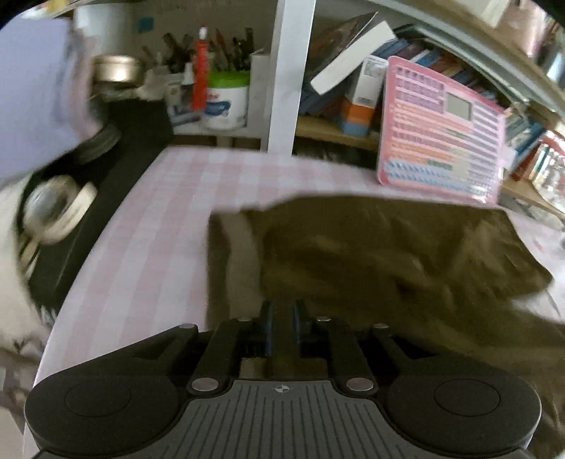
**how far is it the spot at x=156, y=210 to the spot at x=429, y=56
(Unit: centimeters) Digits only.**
51.1

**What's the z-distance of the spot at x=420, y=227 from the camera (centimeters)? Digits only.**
29.8

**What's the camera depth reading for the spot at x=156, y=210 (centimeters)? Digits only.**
28.3

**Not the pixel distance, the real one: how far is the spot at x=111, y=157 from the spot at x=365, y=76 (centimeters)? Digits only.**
37.6

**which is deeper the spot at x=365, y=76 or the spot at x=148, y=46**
spot at x=148, y=46

